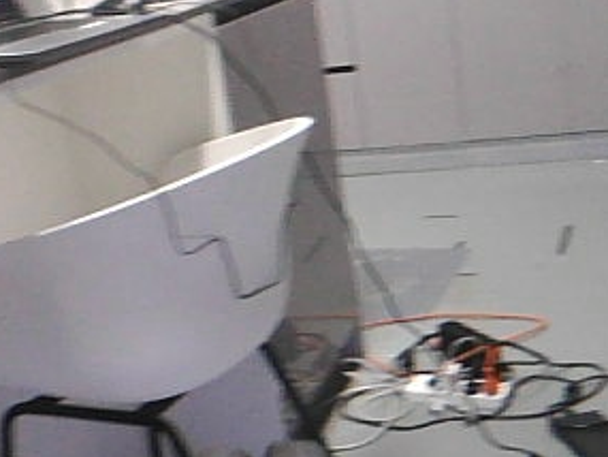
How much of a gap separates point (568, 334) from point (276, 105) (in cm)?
97.4

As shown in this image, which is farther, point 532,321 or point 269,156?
point 532,321

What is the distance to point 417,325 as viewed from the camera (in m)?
2.713

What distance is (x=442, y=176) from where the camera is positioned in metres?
4.097

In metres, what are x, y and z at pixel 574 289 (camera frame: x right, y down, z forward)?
(0.709, 0.161, 2.812)

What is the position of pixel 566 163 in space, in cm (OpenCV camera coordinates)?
(97.9, -24.2, 401.6)

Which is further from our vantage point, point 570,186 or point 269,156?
point 570,186

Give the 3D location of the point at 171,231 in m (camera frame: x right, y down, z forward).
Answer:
(-0.160, 0.004, 1.271)

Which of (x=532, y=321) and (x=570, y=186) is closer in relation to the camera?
(x=532, y=321)

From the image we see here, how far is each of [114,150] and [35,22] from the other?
0.260 m

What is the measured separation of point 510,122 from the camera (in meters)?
4.053

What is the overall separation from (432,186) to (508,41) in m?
0.599

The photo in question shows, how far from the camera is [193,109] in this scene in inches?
70.21

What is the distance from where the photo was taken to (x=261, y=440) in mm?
1966

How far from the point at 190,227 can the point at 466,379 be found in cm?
116.3

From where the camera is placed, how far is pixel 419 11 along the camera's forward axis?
3992 millimetres

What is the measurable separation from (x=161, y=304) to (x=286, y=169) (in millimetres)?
259

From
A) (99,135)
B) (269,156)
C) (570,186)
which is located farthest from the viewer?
(570,186)

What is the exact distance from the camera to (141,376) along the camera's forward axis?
4.507ft

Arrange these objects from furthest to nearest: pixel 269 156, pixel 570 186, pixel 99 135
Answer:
1. pixel 570 186
2. pixel 99 135
3. pixel 269 156

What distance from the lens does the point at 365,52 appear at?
4.101 m

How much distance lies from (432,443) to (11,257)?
1111 mm

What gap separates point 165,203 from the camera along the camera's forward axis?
4.076 feet
